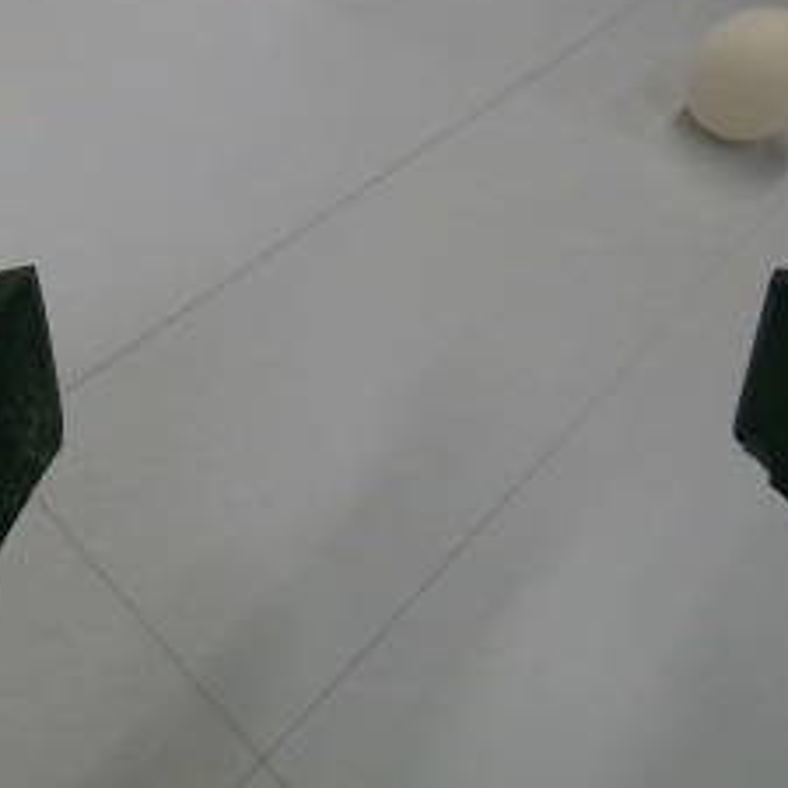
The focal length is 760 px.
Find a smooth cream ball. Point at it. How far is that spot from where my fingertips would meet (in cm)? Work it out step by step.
Where the fingertips would meet: at (383, 334), depth ≈ 10.8 cm
Smooth cream ball: at (754, 78), depth ≈ 22.9 cm
Ahead = object depth − fingertip depth = 22.9 − 10.8 = 12.1 cm
Right of the fingertips ≈ 11.8 cm
Down from the fingertips ≈ -8.3 cm
Distance = √(ahead² + right² + down²) = √(12.1² + 11.8² + (-8.3)²) = 18.8 cm
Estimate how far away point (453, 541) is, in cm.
16.5
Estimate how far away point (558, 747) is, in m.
0.14
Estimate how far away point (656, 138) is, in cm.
25.3
